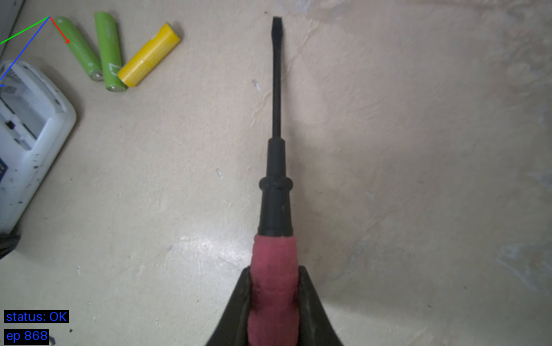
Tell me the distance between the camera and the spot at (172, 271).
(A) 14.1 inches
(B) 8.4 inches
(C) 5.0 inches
(C) 5.0 inches
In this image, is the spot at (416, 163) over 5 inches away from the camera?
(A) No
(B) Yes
(A) No
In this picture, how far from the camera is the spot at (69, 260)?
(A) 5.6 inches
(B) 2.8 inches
(A) 5.6 inches
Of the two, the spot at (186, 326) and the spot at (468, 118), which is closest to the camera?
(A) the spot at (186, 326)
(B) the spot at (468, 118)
(B) the spot at (468, 118)
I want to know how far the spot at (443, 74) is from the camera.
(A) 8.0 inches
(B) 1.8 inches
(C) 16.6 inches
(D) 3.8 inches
(D) 3.8 inches
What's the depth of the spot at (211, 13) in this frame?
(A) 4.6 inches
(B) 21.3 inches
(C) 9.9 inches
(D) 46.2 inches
(A) 4.6 inches
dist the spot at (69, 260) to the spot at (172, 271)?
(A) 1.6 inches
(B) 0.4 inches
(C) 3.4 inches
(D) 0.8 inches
(C) 3.4 inches
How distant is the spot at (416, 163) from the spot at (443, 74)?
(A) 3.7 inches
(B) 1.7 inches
(B) 1.7 inches
